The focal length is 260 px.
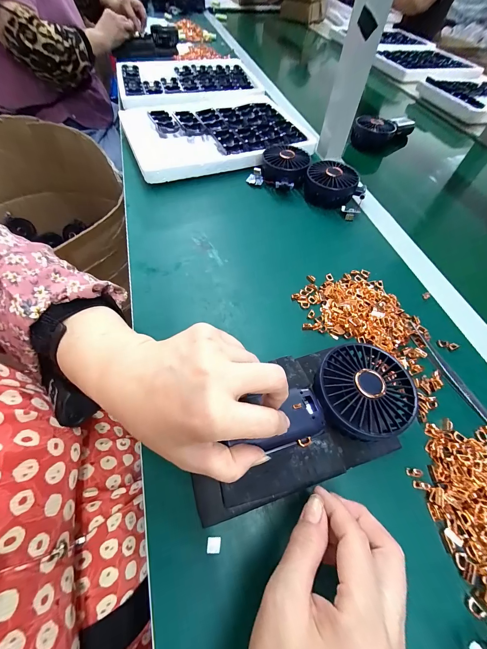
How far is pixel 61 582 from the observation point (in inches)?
7.04

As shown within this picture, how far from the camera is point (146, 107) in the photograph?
60.8cm

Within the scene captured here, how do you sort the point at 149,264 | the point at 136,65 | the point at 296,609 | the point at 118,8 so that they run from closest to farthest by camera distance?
the point at 296,609 → the point at 149,264 → the point at 136,65 → the point at 118,8

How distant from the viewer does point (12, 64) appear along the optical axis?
793 mm

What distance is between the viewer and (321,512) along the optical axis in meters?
0.18

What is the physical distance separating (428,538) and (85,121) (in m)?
1.39

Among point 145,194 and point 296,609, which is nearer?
point 296,609

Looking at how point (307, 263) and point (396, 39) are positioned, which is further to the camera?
point (396, 39)

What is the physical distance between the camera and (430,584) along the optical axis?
8.47 inches

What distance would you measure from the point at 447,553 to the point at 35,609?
0.995 ft

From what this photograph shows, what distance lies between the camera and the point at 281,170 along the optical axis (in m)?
0.46

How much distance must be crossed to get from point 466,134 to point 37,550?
46.83 inches

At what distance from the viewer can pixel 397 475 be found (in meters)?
0.25

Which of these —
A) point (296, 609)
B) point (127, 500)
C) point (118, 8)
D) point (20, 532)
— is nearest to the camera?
point (296, 609)

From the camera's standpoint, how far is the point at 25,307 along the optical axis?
196mm

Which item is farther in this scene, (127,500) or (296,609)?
(127,500)

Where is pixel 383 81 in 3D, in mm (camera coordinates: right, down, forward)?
(515, -891, 965)

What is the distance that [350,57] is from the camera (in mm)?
466

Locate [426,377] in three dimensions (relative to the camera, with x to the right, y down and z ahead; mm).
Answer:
(208, 60, 299)

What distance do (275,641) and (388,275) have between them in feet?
1.35

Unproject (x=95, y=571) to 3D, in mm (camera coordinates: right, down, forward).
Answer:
(-124, 206, 220)

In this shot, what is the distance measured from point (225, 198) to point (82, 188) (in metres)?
0.80

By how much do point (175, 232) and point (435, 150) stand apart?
91.3 cm
